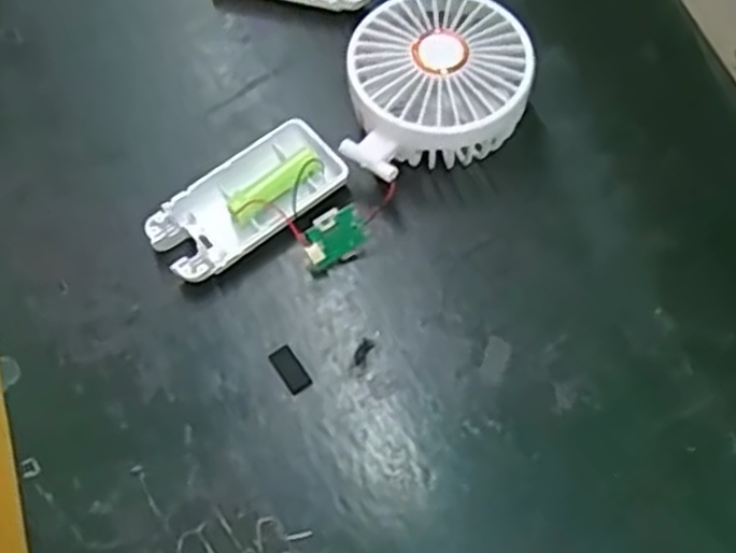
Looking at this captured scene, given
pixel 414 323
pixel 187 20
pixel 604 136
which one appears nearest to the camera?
pixel 414 323

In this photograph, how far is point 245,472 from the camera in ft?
1.138

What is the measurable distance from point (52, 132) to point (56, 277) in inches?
3.54

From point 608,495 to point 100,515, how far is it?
0.210 m

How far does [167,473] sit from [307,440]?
61mm

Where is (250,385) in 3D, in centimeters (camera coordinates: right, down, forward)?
(-5.2, 4.8, 36.5)

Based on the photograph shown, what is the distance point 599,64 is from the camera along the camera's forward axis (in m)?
0.434

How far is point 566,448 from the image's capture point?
1.136 feet

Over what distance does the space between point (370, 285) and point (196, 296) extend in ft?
0.271

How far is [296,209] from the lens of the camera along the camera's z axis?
1.283 ft

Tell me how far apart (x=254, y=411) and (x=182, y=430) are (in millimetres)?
32

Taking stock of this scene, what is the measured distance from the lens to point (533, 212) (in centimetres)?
40.3

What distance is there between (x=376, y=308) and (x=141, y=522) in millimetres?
137

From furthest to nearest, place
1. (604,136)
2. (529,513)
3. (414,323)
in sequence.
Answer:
(604,136) > (414,323) > (529,513)

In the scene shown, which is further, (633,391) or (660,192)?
(660,192)

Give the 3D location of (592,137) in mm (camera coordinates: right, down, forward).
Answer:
(115, -71, 416)

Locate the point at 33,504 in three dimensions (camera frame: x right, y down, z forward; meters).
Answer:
(-0.141, 0.096, 0.348)

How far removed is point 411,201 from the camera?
409mm

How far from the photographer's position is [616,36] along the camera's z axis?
1.451ft

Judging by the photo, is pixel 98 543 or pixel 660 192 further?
pixel 660 192

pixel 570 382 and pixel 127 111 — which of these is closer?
pixel 570 382

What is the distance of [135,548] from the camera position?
0.337m

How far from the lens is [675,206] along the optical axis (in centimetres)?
39.4
